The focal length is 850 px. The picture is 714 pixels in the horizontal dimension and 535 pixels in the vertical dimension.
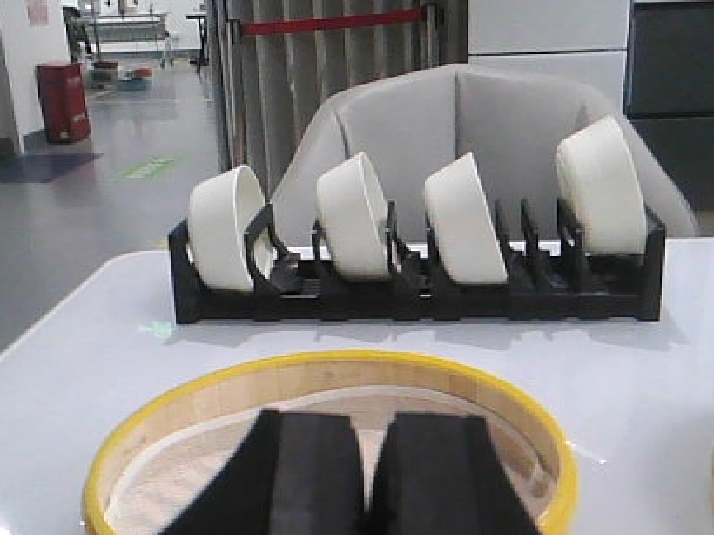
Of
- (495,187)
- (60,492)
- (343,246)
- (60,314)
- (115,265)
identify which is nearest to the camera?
(60,492)

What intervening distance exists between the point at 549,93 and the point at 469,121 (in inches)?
4.02

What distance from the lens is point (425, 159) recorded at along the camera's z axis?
1.061 metres

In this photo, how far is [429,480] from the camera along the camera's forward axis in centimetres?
9.9

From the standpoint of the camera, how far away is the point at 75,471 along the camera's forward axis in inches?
20.17

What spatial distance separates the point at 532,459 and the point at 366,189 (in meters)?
0.343

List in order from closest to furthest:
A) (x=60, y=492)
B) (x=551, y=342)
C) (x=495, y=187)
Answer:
(x=60, y=492) → (x=551, y=342) → (x=495, y=187)

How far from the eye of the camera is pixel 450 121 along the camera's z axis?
107.2cm

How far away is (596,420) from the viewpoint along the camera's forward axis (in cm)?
54.0

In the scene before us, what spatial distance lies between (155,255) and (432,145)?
1.209ft

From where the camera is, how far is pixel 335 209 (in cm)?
70.8

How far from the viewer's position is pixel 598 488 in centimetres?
46.9

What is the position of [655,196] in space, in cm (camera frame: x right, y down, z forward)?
(33.1, -7.9, 94.7)

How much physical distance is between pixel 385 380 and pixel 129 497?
156 millimetres

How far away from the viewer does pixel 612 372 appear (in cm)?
60.7

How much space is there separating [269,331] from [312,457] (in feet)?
1.985

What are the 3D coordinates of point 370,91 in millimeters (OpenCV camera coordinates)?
(16, -217, 1057)

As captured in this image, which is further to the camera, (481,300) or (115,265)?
(115,265)

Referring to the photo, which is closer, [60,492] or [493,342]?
[60,492]

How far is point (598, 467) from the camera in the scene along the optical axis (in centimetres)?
49.0

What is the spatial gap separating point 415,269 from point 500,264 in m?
0.096

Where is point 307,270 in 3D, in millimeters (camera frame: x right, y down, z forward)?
(-46, 3, 795)

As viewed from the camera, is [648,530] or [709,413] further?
[709,413]
